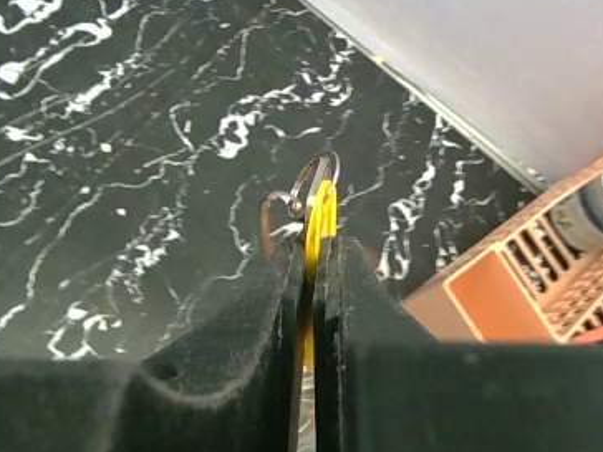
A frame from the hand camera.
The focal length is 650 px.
Between the surface at 192,93 and the surface at 121,312, what's closest to the camera?
The surface at 121,312.
How do the surface at 144,93 and the surface at 93,419 compare, which is closer to the camera?
The surface at 93,419.
Depth estimate for the surface at 320,67, please. Give it in centimeters.
58.2 centimetres.
